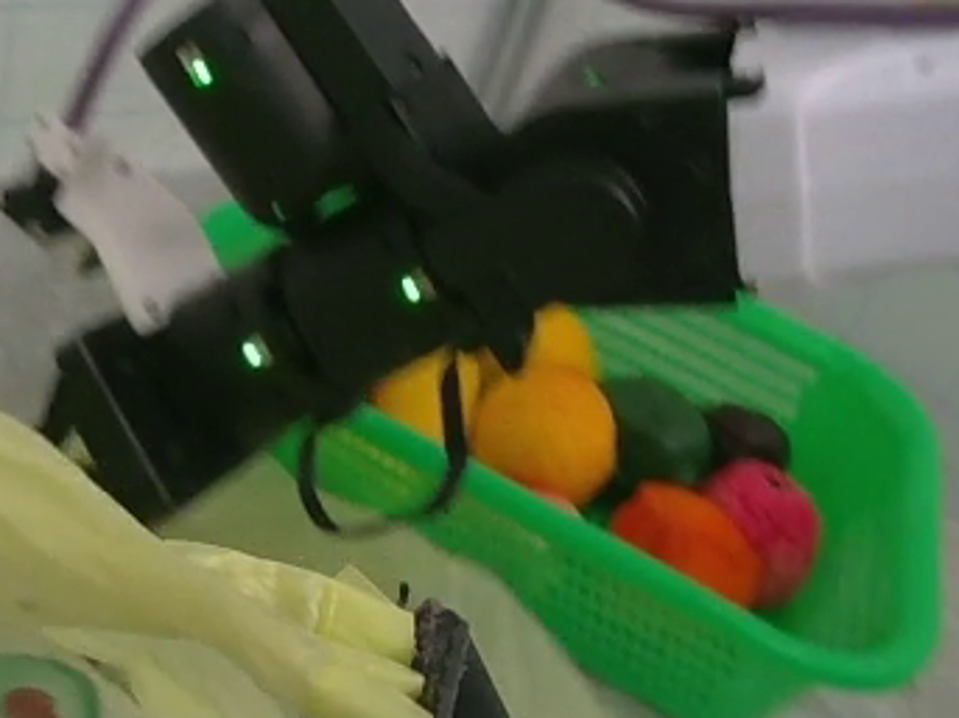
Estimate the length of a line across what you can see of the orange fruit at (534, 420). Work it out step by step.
Actual size ≈ 7.1 cm
Edges: (483, 400), (615, 453)
Size in pixels = sqrt((615 - 483)^2 + (453 - 400)^2) = 142 px
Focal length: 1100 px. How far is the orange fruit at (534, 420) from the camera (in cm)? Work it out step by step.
Distance from the camera = focal length * actual size / size in pixels = 1100 * 7.1 / 142 = 55.0 cm
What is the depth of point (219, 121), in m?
0.303
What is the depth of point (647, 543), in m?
0.508
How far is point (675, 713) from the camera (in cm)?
48.3
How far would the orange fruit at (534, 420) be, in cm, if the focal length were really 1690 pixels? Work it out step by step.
Distance from the camera = focal length * actual size / size in pixels = 1690 * 7.1 / 142 = 84.5 cm
